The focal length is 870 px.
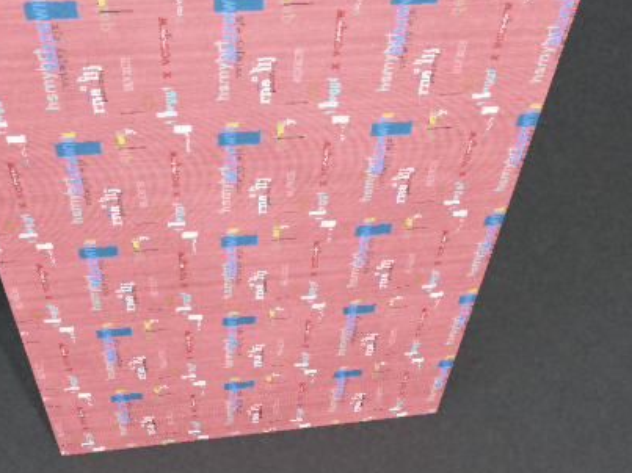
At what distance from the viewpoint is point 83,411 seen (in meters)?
0.392

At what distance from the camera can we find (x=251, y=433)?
1.421ft

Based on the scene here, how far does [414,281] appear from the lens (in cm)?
35.8

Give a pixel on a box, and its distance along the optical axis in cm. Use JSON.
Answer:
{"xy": [240, 121], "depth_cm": 27.7}

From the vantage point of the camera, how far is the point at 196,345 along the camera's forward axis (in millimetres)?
367

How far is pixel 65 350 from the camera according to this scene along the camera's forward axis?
0.354 metres

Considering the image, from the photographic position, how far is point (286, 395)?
1.348ft

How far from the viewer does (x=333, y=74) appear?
269 mm

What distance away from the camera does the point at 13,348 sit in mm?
458
